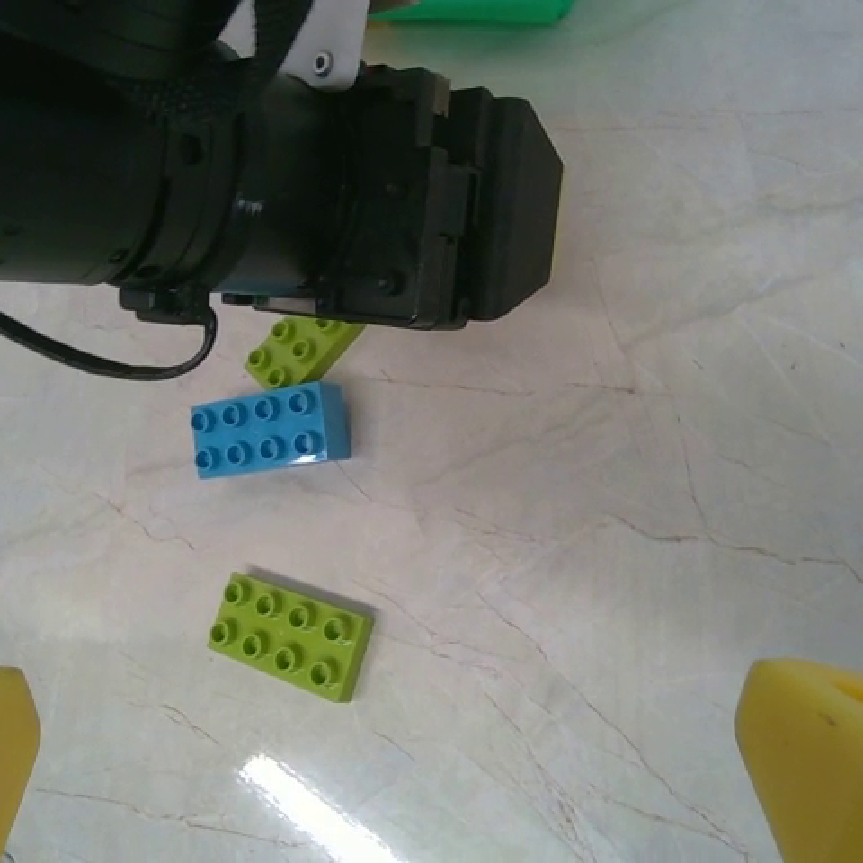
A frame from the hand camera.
Where, right or left, would the lime lego located at (290, 635) be in a left-right mirrored copy of the picture?
right
Fill the blank with right or left so the sentence is correct for the camera view: 'The gripper is not to the ___ of the blue lego located at (270, 432).'
left
Sliding the camera sideways to get the lime lego located at (290, 635) out of the shot quickest, which way should it move, right or left?
right
